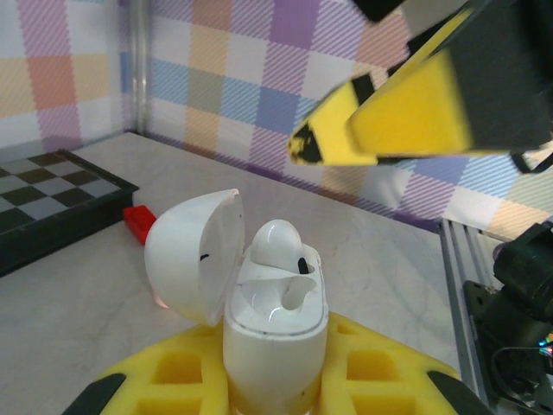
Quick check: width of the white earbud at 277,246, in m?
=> roughly 0.012m
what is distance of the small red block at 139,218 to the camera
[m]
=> The camera is 0.467m from the small red block at 139,218.
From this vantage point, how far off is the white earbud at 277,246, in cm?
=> The camera is 7.9cm from the white earbud at 277,246.
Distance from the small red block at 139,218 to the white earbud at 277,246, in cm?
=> roughly 43.0cm
